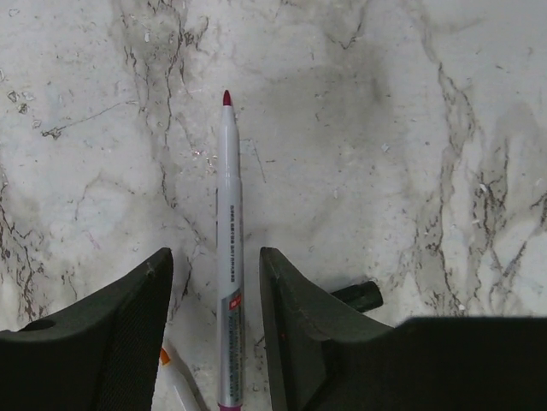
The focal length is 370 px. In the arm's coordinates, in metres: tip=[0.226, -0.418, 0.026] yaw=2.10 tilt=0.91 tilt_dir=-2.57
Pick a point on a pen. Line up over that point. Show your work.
Pen: at (229, 211)
Spot straight below the gripper: (216, 255)
Error right in the picture ≈ 0.005 m
Error up in the picture ≈ 0.018 m
Picture right, in the arm's axes = (cos(yaw), sin(yaw)) = (cos(2.10), sin(2.10)) = (-0.505, 0.863)
Picture up, in the arm's axes = (-sin(yaw), cos(yaw)) = (-0.863, -0.505)
Move = error right × picture right + error up × picture up = 0.005 × (-0.505, 0.863) + 0.018 × (-0.863, -0.505) = (-0.018, -0.005) m
New position = tip + move = (0.226, -0.418) + (-0.018, -0.005) = (0.208, -0.423) m
Distance to move = √((-0.018)² + (-0.005)²) = 0.019 m
Lined up before the move (within 0.02 m)? 0.019 < 0.02, so yes
